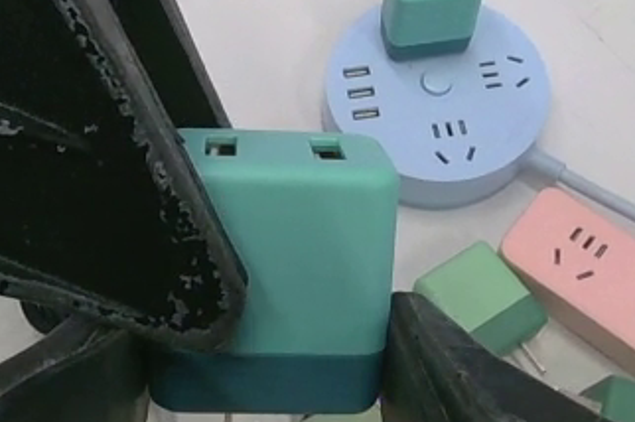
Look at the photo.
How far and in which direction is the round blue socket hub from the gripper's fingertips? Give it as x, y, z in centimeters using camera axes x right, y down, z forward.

(8.5, -5.9, 21.2)

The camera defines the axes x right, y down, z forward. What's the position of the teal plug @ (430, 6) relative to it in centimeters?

(6.7, -8.9, 34.2)

